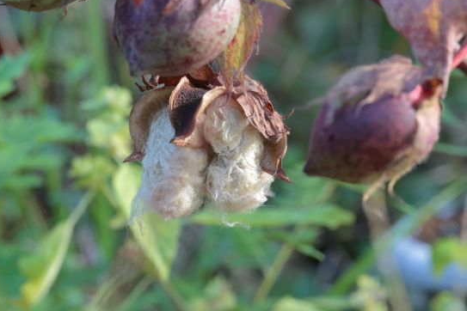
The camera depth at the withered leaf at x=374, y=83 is 311 millimetres.
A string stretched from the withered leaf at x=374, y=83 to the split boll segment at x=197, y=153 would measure 50 millimetres.
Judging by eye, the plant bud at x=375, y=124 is 302 millimetres from the camera.
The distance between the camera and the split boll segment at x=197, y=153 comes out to 328 millimetres.
